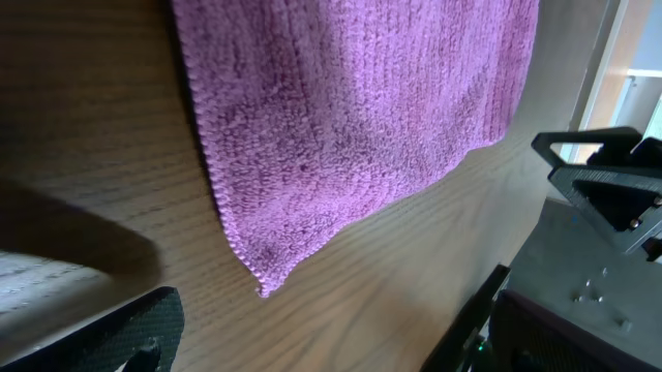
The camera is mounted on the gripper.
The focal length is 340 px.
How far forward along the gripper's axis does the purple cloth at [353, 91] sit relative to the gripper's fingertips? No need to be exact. Still 7 cm.
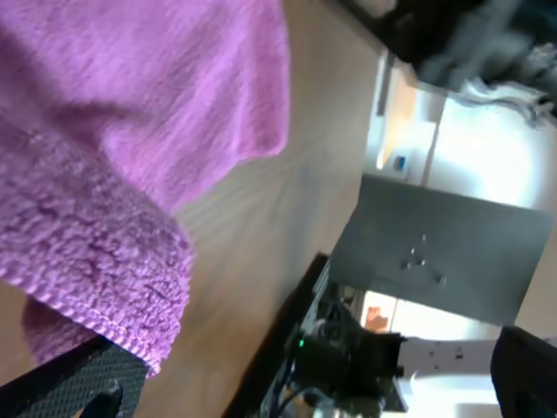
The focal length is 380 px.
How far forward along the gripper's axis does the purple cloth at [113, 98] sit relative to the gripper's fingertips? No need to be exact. Still 9 cm.
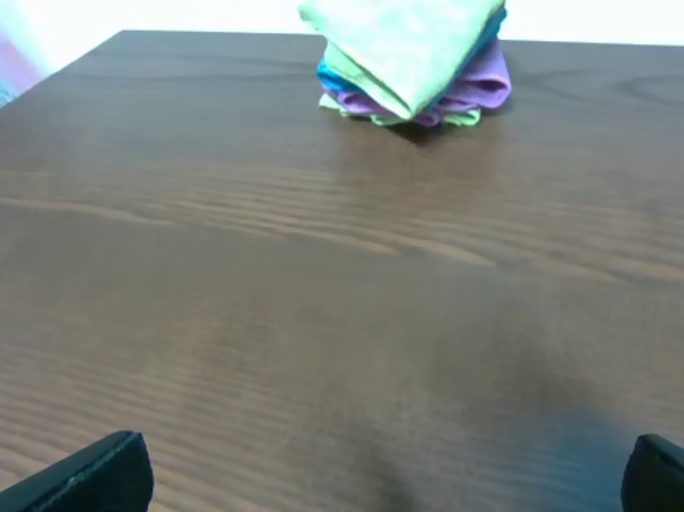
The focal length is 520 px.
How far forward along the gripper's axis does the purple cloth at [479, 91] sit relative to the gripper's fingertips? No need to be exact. Still 37 cm.
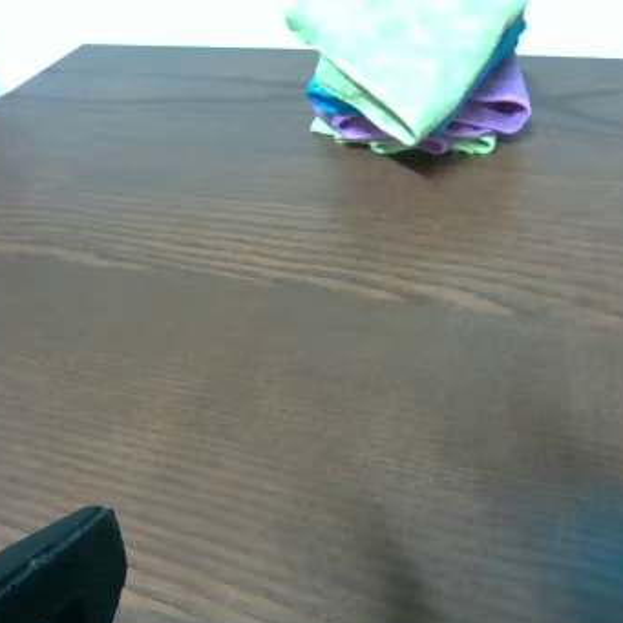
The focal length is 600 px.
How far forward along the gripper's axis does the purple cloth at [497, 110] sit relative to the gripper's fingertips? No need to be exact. Still 38 cm.
